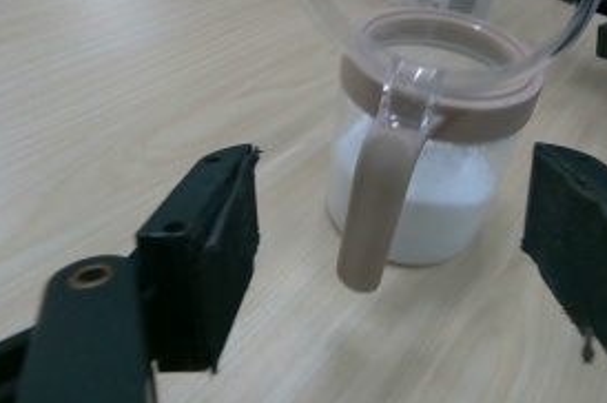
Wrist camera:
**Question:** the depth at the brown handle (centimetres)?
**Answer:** 15.2

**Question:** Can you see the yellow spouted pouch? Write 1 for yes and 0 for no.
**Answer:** 0

